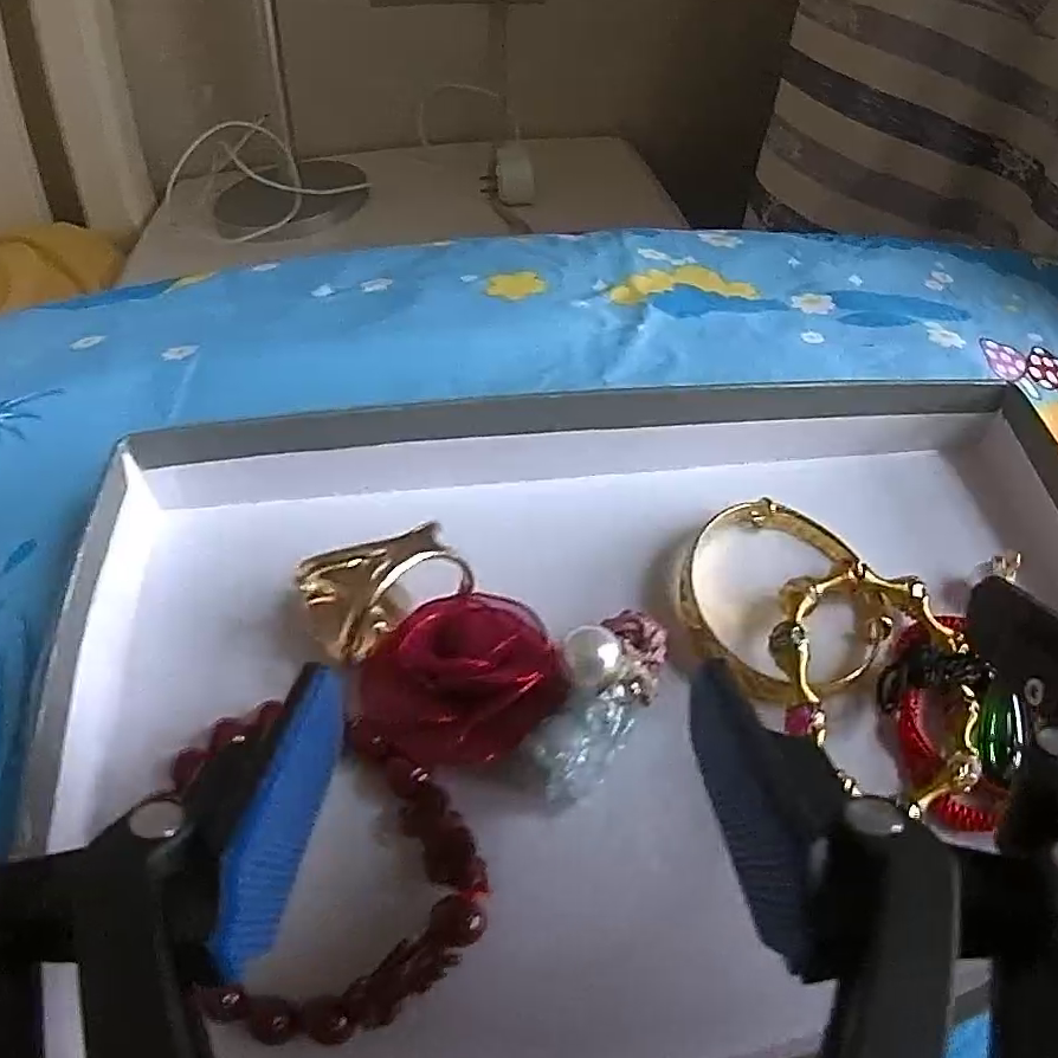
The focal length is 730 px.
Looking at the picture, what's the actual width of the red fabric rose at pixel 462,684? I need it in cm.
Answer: Around 4.2 centimeters across.
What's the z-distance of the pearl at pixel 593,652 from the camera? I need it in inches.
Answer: Roughly 5.9 inches.
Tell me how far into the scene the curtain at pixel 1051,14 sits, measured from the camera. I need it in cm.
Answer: I'd say 33.6 centimeters.
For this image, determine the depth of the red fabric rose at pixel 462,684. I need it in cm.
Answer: About 14.9 centimeters.
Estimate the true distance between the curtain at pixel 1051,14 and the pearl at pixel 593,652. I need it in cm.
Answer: approx 57.1 centimeters
